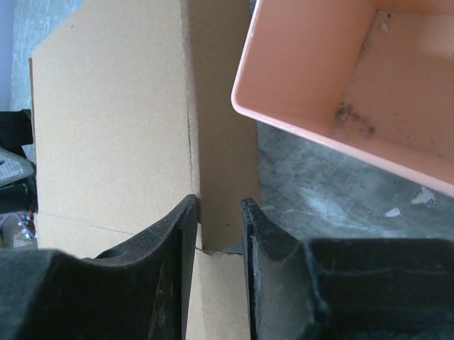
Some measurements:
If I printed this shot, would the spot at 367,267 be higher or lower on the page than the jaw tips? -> In the shot, the spot at 367,267 appears lower than the jaw tips.
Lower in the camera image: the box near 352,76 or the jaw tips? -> The jaw tips are lower in the camera image.
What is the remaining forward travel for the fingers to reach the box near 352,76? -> Along where the gripper points, the separation between its tips and the box near 352,76 is 5.1 cm.
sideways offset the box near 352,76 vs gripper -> Taken left-right from the claw, the box near 352,76 is located 6.7 cm right.
